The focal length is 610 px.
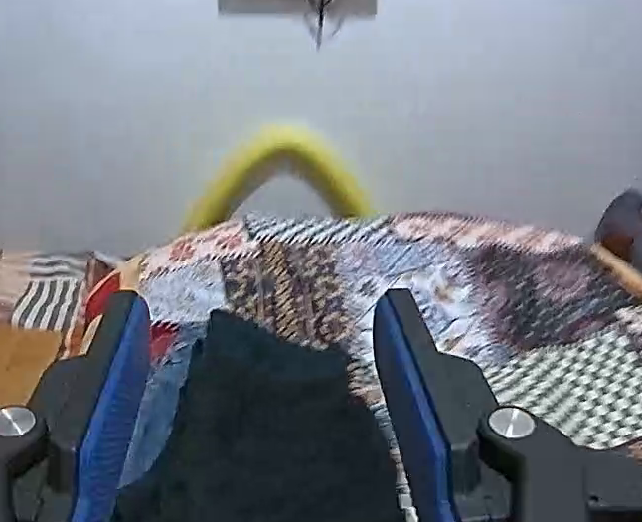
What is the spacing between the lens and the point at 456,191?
69.78 inches

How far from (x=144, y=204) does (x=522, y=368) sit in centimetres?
122.5

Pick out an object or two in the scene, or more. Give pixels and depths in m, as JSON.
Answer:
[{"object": "dark pants", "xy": [261, 467], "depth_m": 0.587}, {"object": "patchwork quilt", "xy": [609, 368], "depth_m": 0.730}]

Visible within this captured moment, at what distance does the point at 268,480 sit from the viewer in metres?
0.577

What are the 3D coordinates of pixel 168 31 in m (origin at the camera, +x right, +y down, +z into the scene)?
(-0.393, -0.589, 1.467)

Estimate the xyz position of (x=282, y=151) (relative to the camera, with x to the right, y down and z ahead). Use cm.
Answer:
(-10.2, -29.4, 162.5)

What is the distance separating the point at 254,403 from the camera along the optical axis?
64.9 centimetres

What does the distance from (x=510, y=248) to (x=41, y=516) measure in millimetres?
974

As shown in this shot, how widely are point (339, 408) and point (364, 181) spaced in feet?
3.642

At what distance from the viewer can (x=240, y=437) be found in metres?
0.608

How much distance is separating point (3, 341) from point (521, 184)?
149.7cm

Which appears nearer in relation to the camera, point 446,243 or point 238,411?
point 238,411

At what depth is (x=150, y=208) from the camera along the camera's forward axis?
1.681 m

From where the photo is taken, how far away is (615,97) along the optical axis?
169.7 centimetres

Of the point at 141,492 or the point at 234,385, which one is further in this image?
the point at 234,385

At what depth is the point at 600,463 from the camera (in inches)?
3.41

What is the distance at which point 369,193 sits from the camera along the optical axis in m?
1.738

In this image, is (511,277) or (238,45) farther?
(238,45)
